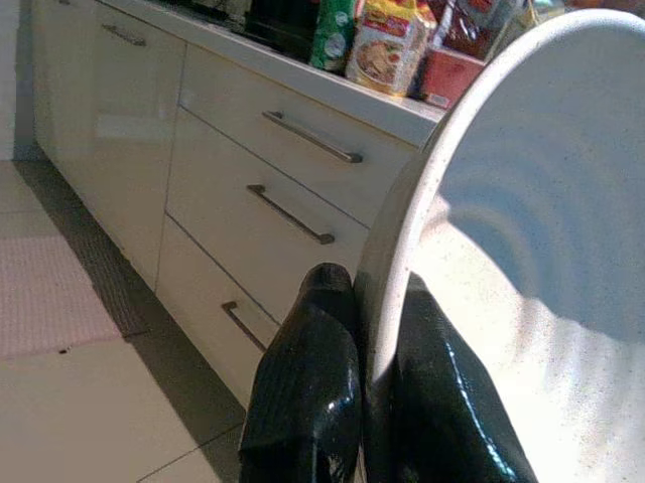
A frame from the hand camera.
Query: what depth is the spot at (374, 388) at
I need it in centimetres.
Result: About 6.3 cm.
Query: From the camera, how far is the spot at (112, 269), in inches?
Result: 49.7 in, roughly.
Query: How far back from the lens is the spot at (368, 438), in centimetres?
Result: About 6.3 cm from the camera.
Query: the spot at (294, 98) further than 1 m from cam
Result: No.
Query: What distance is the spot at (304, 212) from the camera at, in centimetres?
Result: Roughly 66.1 cm from the viewpoint.
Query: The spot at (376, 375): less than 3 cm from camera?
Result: No.
